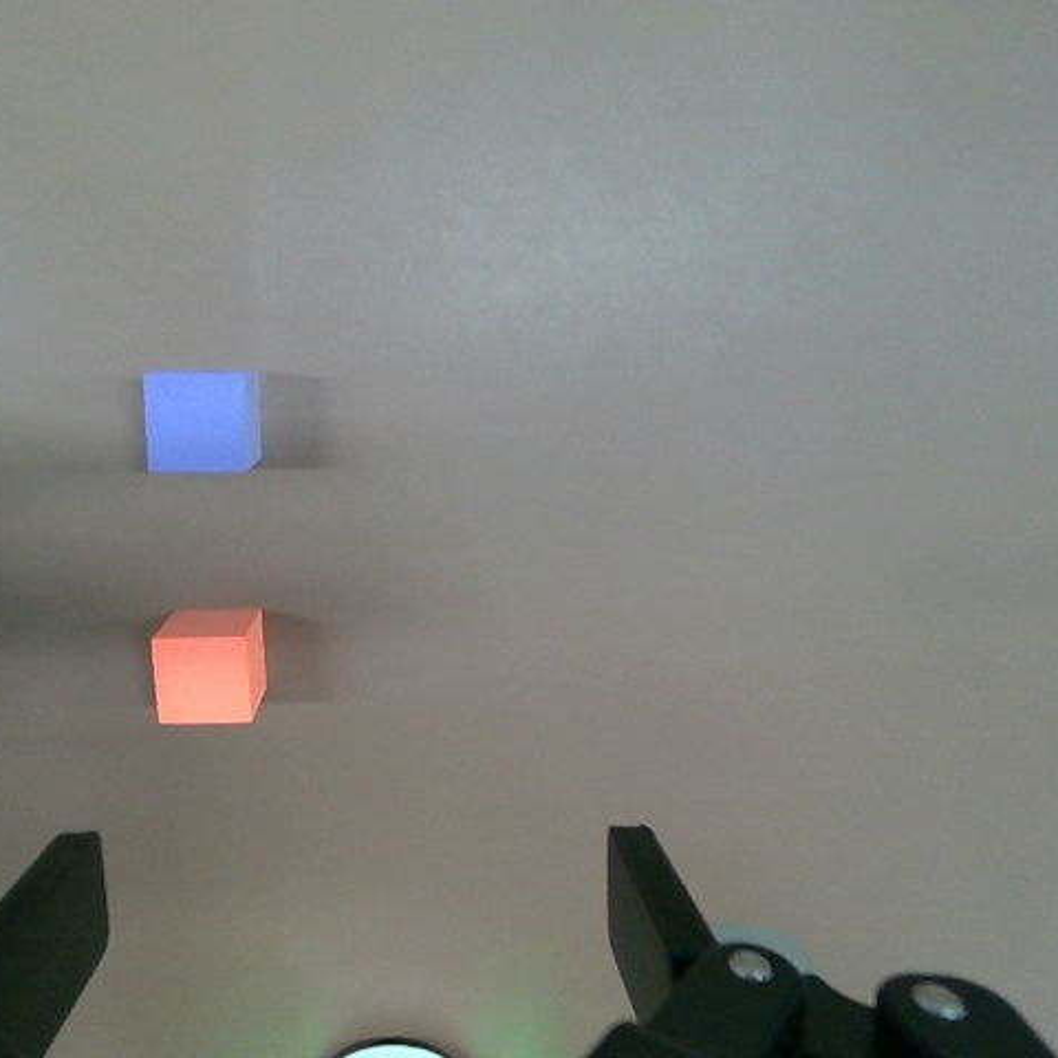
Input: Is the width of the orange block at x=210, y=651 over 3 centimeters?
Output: Yes.
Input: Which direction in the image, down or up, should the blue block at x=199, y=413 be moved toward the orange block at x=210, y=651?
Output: Down.
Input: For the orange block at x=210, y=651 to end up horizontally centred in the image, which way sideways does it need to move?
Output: Right.
